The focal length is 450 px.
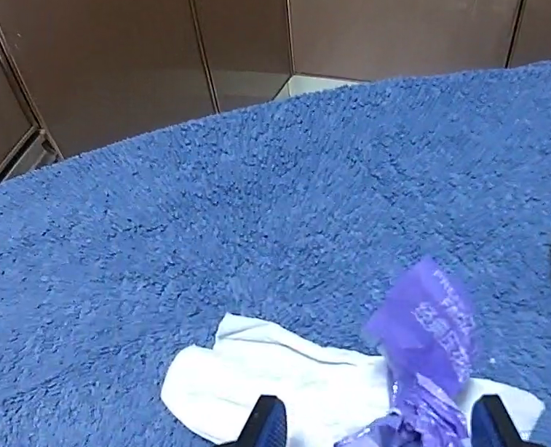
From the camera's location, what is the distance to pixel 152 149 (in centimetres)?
25.5

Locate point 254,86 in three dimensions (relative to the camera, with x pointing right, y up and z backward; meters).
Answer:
(-0.048, 0.258, -0.818)

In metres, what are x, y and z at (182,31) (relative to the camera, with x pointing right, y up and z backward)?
(-0.137, 0.261, -0.565)

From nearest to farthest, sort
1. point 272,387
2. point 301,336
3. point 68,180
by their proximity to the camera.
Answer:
point 272,387
point 301,336
point 68,180

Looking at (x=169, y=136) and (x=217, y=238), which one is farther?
(x=169, y=136)

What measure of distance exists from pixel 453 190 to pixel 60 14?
39.6 centimetres

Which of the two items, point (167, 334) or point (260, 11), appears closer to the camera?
point (167, 334)

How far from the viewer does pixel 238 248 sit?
0.659 feet

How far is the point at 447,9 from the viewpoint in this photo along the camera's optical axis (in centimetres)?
70.9

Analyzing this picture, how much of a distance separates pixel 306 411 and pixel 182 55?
0.553m

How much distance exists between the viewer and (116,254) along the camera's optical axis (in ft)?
0.693

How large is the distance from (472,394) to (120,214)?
0.613ft

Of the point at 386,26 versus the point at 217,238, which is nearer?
the point at 217,238

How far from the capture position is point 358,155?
0.744ft

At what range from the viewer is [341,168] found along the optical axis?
0.729 ft

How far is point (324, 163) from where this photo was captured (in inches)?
8.88

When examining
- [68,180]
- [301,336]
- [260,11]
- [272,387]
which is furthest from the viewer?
[260,11]

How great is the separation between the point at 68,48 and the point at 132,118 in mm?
144

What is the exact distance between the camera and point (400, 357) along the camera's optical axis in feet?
0.404

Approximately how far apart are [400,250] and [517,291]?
2.11 inches

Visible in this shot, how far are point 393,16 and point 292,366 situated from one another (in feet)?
2.579

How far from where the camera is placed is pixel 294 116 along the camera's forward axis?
0.831ft

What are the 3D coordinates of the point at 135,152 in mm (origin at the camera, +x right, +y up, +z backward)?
(-85, 44, -257)
